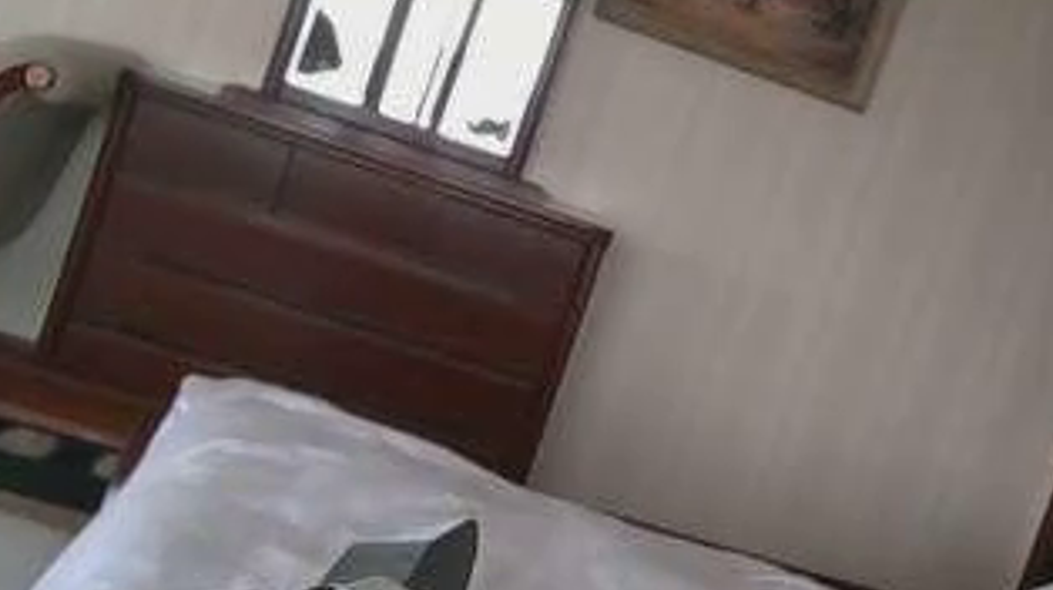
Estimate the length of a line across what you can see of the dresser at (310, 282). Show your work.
Actual span ~ 112.9 cm
Edge pixels: (84, 212), (565, 361)
Span in the image = sqrt((565 - 84)**2 + (361 - 212)**2) = 504 px
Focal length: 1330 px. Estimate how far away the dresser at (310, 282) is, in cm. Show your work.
Depth = focal length * actual span / span in the image = 1330 * 112.9 / 504 = 297.9 cm
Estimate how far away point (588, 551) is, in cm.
150.8
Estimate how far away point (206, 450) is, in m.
1.42
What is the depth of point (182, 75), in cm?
337.3
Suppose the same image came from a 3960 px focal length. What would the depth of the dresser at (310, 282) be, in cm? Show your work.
Depth = focal length * actual span / span in the image = 3960 * 112.9 / 504 = 887.1 cm
